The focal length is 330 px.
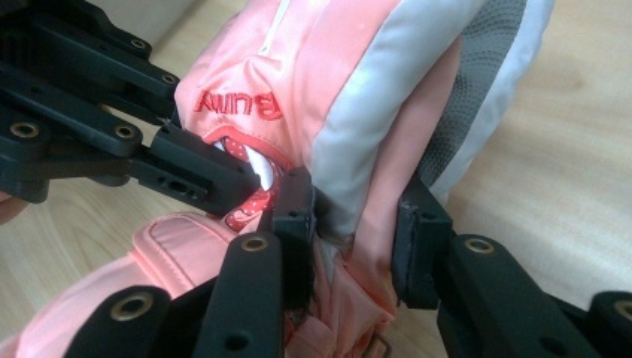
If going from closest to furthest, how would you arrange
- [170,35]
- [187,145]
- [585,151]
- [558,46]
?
1. [187,145]
2. [585,151]
3. [558,46]
4. [170,35]

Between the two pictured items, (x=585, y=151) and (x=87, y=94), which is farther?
(x=585, y=151)

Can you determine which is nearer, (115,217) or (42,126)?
(42,126)

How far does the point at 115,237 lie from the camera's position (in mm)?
200

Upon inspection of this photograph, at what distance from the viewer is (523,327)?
47 millimetres

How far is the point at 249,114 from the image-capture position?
9.0 centimetres

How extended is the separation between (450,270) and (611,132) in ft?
0.451

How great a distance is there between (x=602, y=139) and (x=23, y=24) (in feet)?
0.758

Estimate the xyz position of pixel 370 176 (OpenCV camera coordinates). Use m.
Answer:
(0.014, 0.000, 0.083)

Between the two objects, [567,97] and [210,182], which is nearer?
[210,182]

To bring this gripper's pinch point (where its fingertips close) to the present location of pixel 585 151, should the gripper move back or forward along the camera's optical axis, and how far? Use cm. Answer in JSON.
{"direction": "forward", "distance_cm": 3.3}

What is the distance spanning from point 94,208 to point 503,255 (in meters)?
0.238

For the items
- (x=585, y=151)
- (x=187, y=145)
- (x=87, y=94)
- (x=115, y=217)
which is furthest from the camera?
(x=115, y=217)

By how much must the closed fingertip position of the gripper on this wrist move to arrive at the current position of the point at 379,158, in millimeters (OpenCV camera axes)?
(7, -12, -30)

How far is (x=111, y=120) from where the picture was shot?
0.093m

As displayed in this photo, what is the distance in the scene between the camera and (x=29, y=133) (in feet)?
0.262

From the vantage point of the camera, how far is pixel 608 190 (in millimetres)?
137

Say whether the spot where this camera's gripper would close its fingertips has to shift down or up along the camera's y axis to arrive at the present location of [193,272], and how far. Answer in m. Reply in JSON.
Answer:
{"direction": "down", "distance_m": 0.017}

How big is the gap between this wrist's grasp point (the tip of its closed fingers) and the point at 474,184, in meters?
0.079

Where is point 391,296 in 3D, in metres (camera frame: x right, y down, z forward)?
(0.022, 0.034, 0.093)

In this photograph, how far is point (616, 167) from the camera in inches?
5.50

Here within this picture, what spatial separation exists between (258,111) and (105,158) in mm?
47

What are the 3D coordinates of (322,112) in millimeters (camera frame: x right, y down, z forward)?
(2, -16, 77)

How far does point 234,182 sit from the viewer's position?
0.093 meters

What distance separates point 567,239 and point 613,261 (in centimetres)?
1.6

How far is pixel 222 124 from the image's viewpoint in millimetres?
93

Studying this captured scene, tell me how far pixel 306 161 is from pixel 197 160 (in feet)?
0.097
